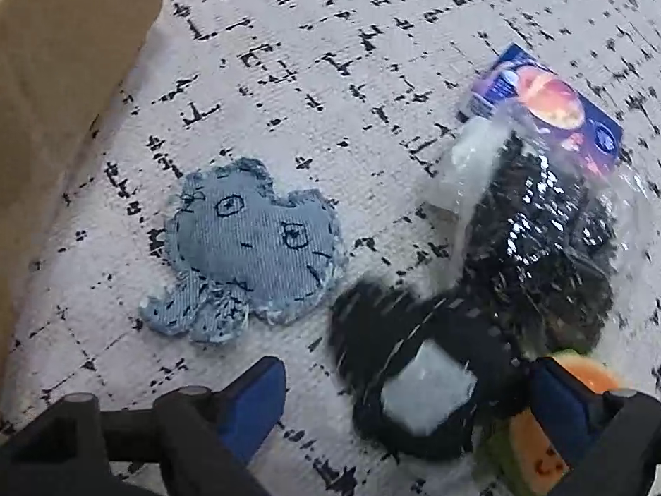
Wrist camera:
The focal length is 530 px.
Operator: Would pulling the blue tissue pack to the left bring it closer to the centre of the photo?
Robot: yes
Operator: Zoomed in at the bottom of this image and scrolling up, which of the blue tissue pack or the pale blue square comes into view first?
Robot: the pale blue square
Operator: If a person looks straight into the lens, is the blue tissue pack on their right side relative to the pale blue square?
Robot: no
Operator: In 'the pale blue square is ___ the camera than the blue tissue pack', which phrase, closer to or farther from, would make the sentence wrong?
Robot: farther from
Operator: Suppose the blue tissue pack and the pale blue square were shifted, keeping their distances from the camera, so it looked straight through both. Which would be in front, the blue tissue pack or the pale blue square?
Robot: the pale blue square
